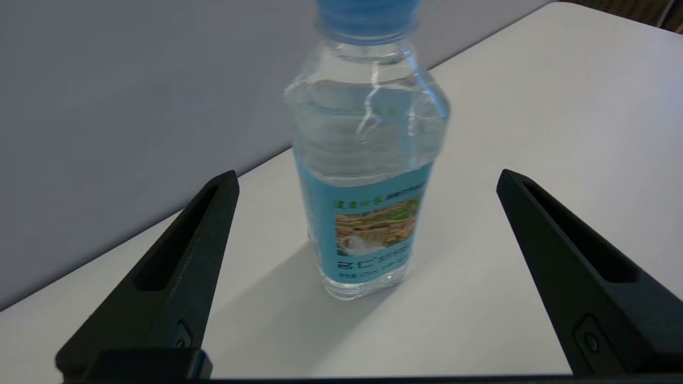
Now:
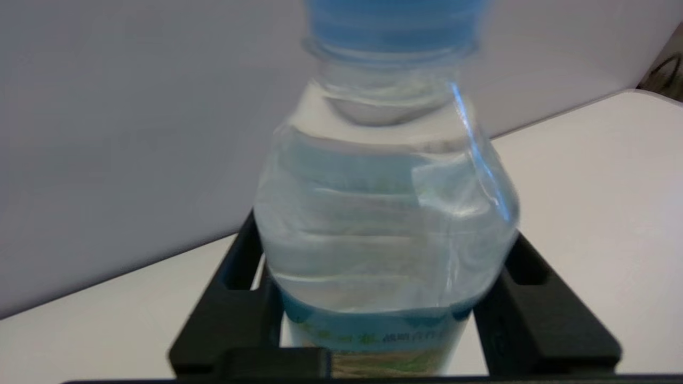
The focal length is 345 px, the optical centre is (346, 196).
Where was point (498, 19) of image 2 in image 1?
out of view
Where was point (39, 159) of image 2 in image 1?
[75, 134]
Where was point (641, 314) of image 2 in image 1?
[555, 182]
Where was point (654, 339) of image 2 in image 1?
[563, 196]
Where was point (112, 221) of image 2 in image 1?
[136, 178]
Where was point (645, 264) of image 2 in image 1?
[560, 146]
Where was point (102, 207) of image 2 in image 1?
[127, 168]
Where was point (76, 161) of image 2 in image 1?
[102, 131]
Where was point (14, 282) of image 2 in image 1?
[72, 239]
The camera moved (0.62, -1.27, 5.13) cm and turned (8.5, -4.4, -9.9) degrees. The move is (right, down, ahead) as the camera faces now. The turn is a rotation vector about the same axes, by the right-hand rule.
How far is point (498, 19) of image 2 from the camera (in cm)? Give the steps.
In image 1: out of view, so can't triangulate
Estimated depth ≈ 24.2 cm
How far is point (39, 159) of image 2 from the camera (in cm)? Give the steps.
In image 1: (75, 134)
Lens distortion: small
With the camera's turn undone = (75, 134) rotated by (-8.5, 4.4, 9.9) degrees = (130, 148)
Disparity in x = 130 − 39 = 91 px
Pixels from centre = 130 − 346 = -216 px
Depth = (focal length × move right − pixels from centre × move ahead) ÷ disparity = (345 × 0.62 − (-216) × 5.13) ÷ 91 = (213.9 − (-1108.08)) ÷ 91 = 1321.98 ÷ 91 = 14.5 cm
